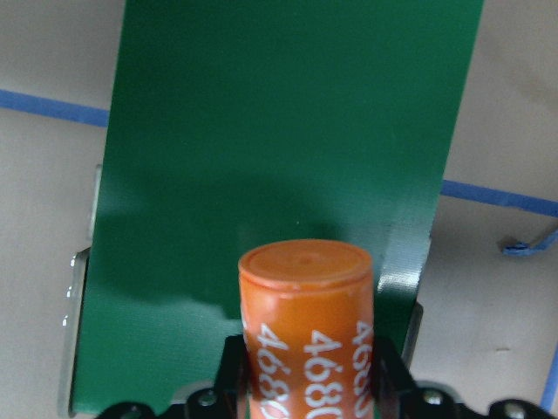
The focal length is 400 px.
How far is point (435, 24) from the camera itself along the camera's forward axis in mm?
174

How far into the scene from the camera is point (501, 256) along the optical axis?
271 millimetres

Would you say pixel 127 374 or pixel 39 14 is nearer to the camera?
pixel 127 374

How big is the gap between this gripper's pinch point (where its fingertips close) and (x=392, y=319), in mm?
51

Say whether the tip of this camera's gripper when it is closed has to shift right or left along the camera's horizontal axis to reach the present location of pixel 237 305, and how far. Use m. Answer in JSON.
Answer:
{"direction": "left", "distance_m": 0.032}

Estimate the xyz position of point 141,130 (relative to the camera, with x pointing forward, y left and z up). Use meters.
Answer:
(0.169, 0.059, 0.033)

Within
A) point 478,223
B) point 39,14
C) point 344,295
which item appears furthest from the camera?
point 478,223

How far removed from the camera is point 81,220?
242 millimetres

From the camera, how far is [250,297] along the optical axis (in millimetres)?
133

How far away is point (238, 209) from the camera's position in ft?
0.584

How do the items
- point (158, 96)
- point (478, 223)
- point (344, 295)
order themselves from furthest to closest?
point (478, 223) → point (158, 96) → point (344, 295)

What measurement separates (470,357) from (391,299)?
134mm

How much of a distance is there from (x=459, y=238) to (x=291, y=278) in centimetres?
17.9

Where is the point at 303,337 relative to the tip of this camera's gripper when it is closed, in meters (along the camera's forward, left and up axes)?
(-0.033, 0.005, 0.018)

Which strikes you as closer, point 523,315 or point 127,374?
point 127,374

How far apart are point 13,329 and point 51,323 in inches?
0.90

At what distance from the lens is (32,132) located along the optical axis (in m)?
0.232

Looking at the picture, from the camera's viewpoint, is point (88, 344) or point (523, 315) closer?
point (88, 344)

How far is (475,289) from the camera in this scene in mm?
273

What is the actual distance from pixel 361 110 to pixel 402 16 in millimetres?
43

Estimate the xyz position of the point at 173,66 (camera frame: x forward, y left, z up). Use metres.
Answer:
(0.167, 0.045, 0.059)

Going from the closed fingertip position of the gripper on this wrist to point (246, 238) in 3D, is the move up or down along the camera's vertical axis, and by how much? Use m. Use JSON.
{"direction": "up", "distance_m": 0.045}

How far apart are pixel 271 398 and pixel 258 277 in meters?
0.042

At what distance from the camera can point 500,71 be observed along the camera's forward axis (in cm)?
25.3

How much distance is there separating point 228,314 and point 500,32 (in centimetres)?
23.4

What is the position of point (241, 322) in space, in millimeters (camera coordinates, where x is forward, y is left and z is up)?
(186, 19, -52)

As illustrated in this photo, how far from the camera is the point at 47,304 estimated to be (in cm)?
24.7
